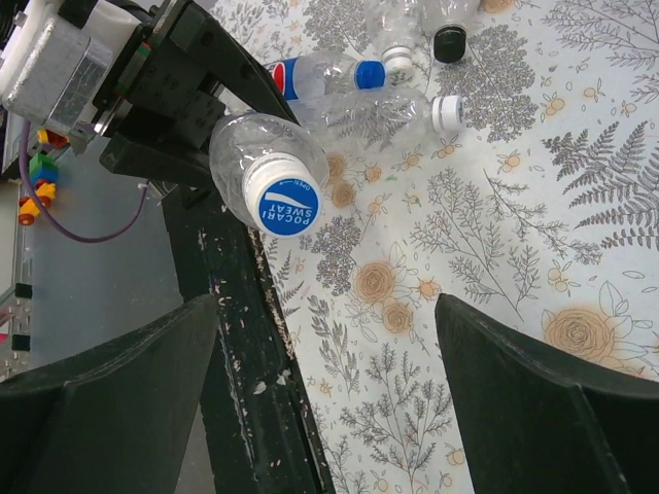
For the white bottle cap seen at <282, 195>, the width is 28 mm.
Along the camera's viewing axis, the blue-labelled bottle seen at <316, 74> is 437 mm out.
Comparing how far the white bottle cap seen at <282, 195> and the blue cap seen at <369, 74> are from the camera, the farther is the blue cap.
